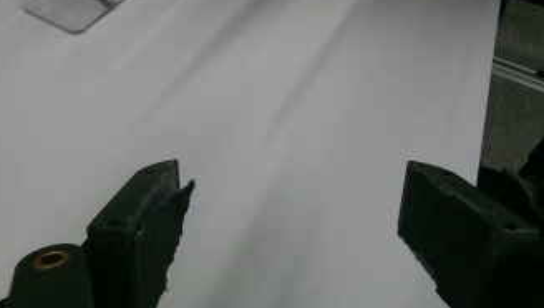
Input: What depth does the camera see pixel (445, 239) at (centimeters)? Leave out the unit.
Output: 8.3
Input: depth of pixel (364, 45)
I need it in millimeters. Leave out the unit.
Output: 300
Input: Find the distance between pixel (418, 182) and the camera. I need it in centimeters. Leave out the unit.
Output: 9.4
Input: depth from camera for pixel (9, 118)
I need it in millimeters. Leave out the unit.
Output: 226
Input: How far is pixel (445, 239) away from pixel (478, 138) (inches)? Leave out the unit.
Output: 8.4
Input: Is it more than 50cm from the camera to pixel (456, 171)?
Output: no
